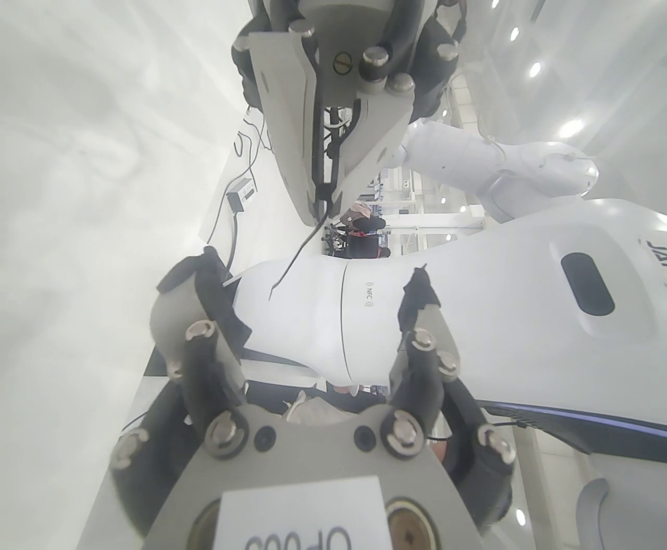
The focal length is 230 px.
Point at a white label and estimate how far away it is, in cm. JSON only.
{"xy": [341, 514], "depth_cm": 4.7}
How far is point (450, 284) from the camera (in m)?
0.308
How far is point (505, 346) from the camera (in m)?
0.257
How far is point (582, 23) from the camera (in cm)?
327.2
